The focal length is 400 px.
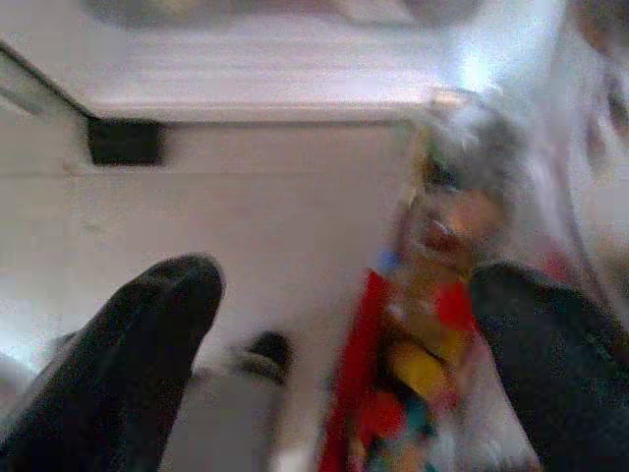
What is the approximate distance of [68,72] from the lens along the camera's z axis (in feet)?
1.82

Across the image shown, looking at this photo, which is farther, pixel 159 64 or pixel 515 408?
pixel 159 64

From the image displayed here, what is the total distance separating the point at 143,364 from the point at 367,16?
0.61m

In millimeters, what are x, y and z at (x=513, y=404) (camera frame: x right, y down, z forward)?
(42, 37, 84)

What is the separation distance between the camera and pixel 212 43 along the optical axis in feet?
1.94

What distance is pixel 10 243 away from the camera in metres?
0.65

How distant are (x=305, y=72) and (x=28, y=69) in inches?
14.20

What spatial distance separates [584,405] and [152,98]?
0.64m

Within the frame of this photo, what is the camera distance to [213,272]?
103 millimetres

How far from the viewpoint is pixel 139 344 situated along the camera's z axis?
65 mm

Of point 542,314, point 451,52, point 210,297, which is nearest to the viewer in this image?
point 542,314

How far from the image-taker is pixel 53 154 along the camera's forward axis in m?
0.66

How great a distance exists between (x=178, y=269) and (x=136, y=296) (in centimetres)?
1.6

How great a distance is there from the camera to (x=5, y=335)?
62.9 centimetres

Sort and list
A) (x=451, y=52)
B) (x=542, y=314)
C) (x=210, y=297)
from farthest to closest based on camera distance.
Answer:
(x=451, y=52)
(x=210, y=297)
(x=542, y=314)

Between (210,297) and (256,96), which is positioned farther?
(256,96)

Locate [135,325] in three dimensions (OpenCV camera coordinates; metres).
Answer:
(-0.030, 0.016, 0.066)

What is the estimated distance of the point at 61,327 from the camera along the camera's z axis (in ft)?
2.08

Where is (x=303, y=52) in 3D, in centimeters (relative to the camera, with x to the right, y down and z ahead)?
(-1.9, -26.6, 59.4)

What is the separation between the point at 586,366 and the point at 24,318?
774mm

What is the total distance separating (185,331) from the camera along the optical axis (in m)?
0.08

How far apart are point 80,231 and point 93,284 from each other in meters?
0.09

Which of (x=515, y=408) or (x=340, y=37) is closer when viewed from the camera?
(x=515, y=408)
